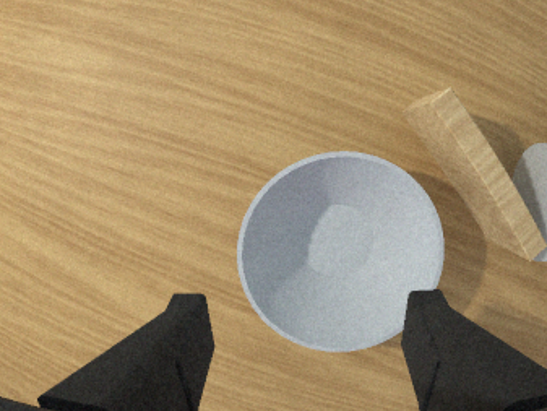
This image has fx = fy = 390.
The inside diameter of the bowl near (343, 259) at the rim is 0.096 meters.
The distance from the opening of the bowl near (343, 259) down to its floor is 0.034 meters.
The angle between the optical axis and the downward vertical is 10 degrees.
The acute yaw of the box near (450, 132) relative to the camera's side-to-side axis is 51 degrees.
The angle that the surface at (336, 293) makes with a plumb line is 43 degrees.
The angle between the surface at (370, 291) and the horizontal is 48 degrees.
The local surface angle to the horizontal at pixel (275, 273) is 50 degrees.
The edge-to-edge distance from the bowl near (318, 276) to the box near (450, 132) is 0.022 meters.
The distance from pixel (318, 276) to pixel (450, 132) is 0.109 meters.
